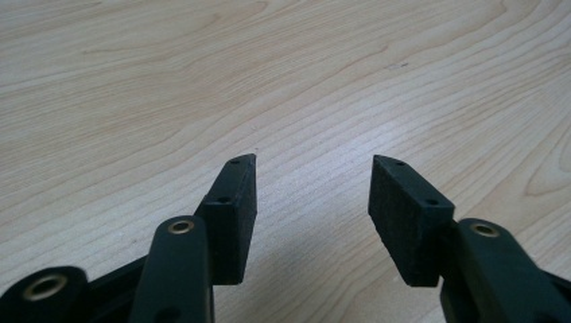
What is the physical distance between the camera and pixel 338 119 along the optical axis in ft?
0.576

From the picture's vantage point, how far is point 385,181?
92mm

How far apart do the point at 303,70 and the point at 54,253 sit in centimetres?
16.8

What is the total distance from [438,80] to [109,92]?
0.214 metres

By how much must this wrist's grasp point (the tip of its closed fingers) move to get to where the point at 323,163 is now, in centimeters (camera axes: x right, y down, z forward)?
(1.1, -0.7, 4.5)

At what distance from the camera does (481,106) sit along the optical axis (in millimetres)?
186

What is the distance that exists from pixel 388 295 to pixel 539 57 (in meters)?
0.217

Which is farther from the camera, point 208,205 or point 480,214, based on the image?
point 480,214

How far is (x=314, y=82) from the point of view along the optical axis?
19.2 centimetres

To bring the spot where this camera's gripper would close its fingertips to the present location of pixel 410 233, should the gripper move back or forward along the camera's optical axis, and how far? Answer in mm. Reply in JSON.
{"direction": "back", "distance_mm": 37}

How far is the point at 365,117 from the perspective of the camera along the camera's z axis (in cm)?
17.7

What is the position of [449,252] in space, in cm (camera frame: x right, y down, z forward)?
(3.9, 2.2, 7.0)

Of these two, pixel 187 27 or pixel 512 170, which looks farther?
pixel 187 27

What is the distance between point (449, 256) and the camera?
0.070 m

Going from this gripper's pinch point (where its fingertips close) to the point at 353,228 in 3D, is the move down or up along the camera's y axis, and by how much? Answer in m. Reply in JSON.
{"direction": "down", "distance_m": 0.024}

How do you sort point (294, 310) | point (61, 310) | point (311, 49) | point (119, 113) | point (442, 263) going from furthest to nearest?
point (311, 49) > point (119, 113) > point (294, 310) > point (442, 263) > point (61, 310)

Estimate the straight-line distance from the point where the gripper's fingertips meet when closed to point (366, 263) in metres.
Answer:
0.050

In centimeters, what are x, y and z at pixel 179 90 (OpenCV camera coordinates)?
(-6.6, -4.5, 18.3)

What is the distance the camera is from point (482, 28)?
232 millimetres

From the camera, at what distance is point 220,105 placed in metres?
0.177

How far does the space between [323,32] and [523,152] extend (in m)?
0.152

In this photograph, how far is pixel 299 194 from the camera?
14.8 centimetres

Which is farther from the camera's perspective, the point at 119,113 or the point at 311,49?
the point at 311,49

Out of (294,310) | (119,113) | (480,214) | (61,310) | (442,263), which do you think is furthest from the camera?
(119,113)

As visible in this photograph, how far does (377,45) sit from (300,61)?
0.061 metres

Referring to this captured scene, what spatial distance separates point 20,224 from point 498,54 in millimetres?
311

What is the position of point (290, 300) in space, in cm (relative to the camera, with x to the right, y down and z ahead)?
(0.2, 5.8, 12.2)
